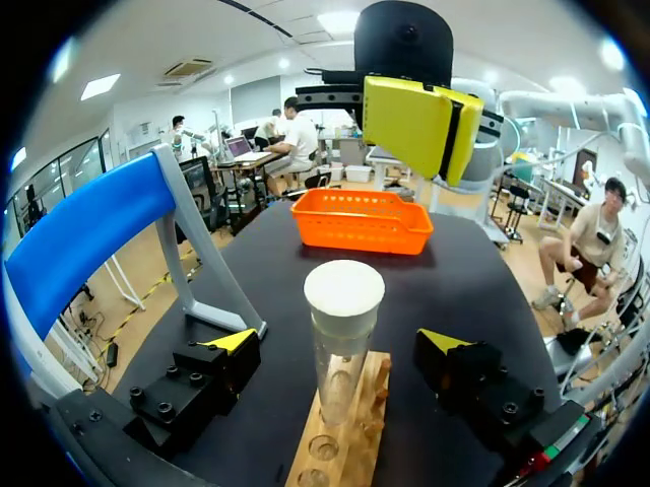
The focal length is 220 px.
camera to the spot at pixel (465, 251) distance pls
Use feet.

1.5

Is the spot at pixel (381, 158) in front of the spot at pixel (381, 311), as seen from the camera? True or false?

false

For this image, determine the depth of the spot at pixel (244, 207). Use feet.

7.8

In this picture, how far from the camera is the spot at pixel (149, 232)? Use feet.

7.8

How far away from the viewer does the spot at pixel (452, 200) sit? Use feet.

9.4

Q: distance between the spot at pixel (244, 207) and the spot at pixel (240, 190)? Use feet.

0.7

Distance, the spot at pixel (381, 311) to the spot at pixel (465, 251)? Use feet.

1.0

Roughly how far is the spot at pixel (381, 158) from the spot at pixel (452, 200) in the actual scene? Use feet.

6.4

